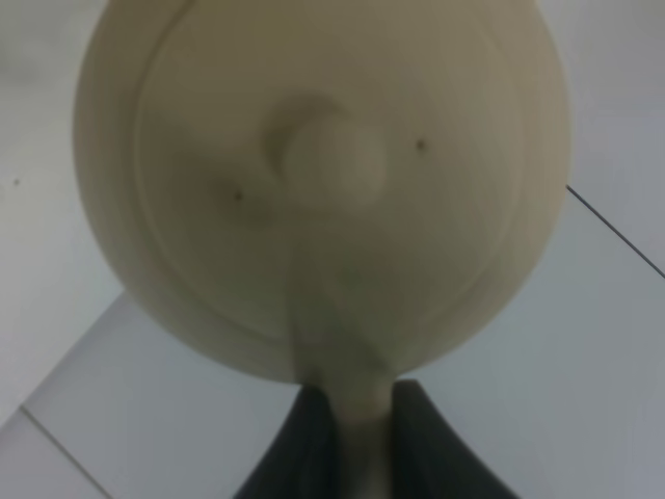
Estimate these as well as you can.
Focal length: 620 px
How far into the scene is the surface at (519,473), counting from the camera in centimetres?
49.0
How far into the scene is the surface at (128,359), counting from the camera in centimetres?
49.5
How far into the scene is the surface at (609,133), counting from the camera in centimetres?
43.1
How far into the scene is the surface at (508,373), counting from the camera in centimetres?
47.9
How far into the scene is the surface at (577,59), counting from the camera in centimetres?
42.1
